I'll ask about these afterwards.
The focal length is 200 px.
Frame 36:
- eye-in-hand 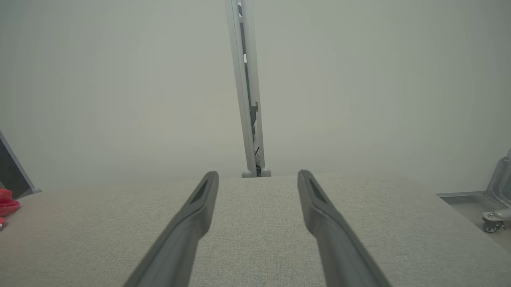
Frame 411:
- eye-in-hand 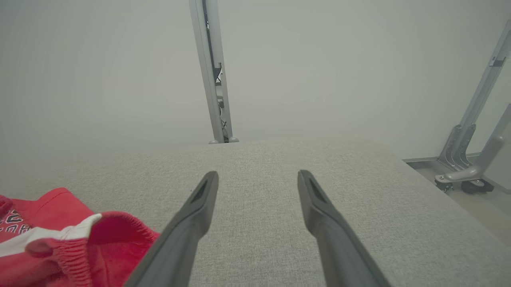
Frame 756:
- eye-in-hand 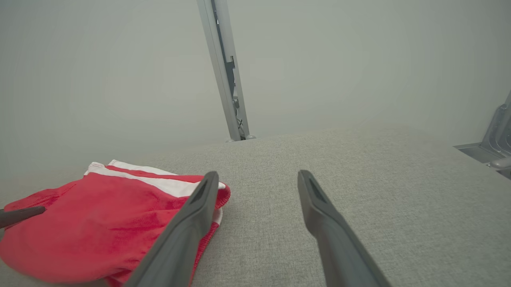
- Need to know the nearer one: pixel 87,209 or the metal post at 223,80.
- Pixel 87,209.
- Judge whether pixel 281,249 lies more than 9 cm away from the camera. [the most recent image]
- Yes.
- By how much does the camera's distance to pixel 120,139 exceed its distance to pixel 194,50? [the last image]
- About 12.0 cm.
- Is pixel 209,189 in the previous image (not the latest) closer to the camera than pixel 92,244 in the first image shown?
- Yes.
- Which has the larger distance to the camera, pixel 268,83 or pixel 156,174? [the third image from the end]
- Pixel 156,174.
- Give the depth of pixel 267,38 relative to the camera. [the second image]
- About 59.9 cm.
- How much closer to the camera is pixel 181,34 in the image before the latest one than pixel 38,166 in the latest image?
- 14.5 cm.
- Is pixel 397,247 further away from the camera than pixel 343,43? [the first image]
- No.
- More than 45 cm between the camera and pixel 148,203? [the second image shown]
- No.
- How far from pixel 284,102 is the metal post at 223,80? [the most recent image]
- About 21.0 cm.
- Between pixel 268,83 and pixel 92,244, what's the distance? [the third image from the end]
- About 61.2 cm.
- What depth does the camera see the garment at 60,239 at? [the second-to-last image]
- About 12.2 cm.
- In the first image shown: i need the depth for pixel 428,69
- About 60.7 cm.
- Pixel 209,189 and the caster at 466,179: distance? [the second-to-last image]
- About 104.6 cm.
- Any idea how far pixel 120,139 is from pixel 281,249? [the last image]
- About 73.1 cm.
